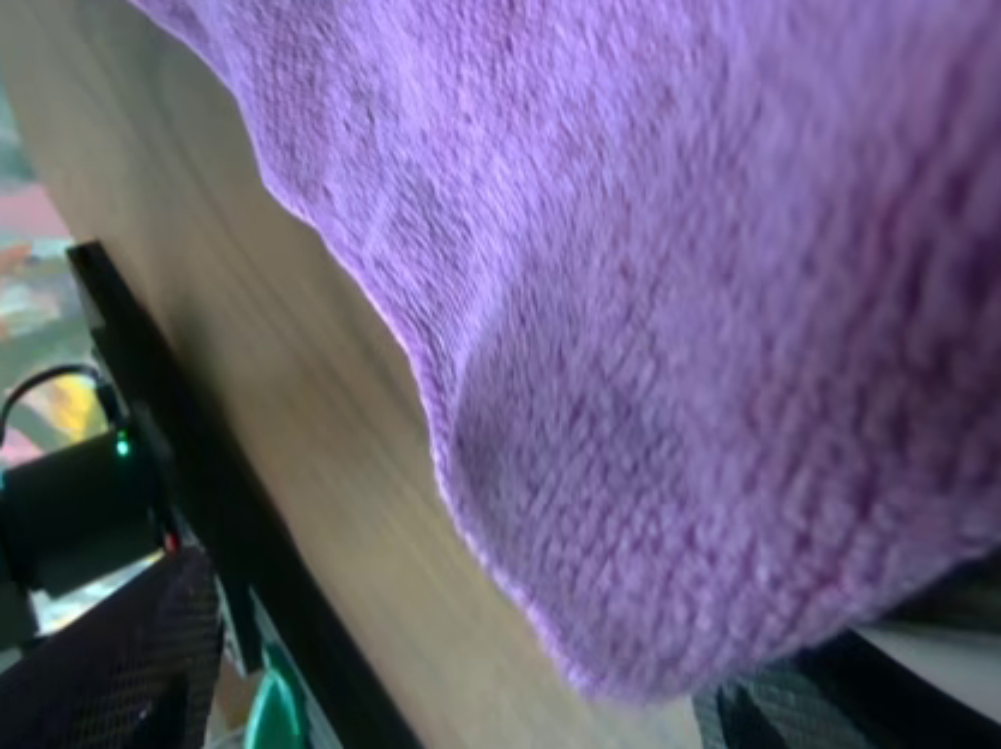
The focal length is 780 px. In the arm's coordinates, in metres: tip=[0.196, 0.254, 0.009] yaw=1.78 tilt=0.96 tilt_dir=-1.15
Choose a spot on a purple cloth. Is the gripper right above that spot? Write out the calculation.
Purple cloth: at (745, 157)
Spot straight below the gripper: (594, 513)
Gap right in the picture: about 0.013 m
Gap up in the picture: about 0.058 m
Picture right, in the arm's axes = (cos(yaw), sin(yaw)) = (cos(1.78), sin(1.78)) = (-0.208, 0.978)
Picture up, in the arm's axes = (-sin(yaw), cos(yaw)) = (-0.978, -0.208)
Move = gap right * picture right + gap up * picture up = 0.013 * (-0.208, 0.978) + 0.058 * (-0.978, -0.208) = (-0.059, 0.001) m
New position = tip + move = (0.196, 0.254) + (-0.059, 0.001) = (0.137, 0.255) m
Distance to move = sqrt((-0.059)^2 + 0.001^2) = 0.059 m
Lined up (within 0.02 m)? 0.059 >= 0.02, so no
